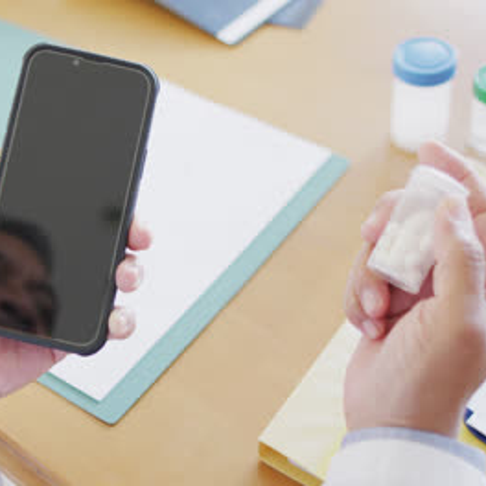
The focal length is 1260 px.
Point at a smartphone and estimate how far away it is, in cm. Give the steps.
Location: (63, 199)
Edge pixels: (34, 343), (96, 56)
Span in the image = sqrt((96 - 34)**2 + (343 - 56)**2) = 294 px
Physical span ~ 15.8 cm
Depth = focal length * physical span / span in the image = 1260 * 15.8 / 294 = 67.7 cm
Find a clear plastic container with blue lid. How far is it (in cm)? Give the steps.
Location: (422, 91)
Edge pixels: (413, 151), (429, 37)
Span in the image = sqrt((429 - 413)**2 + (151 - 37)**2) = 115 px
Physical span ~ 7.0 cm
Depth = focal length * physical span / span in the image = 1260 * 7.0 / 115 = 76.7 cm
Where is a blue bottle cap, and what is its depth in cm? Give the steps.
Location: (426, 61)
Edge pixels: (393, 63), (457, 61)
Span in the image = sqrt((457 - 393)**2 + (63 - 61)**2) = 64 px
Physical span ~ 3.8 cm
Depth = focal length * physical span / span in the image = 1260 * 3.8 / 64 = 74.8 cm
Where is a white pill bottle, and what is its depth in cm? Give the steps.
Location: (413, 231)
Edge pixels: (393, 284), (437, 170)
Span in the image = sqrt((437 - 393)**2 + (284 - 170)**2) = 122 px
Physical span ~ 6.3 cm
Depth = focal length * physical span / span in the image = 1260 * 6.3 / 122 = 65.1 cm
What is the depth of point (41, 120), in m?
0.686
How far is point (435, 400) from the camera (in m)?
0.605
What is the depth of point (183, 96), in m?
0.855
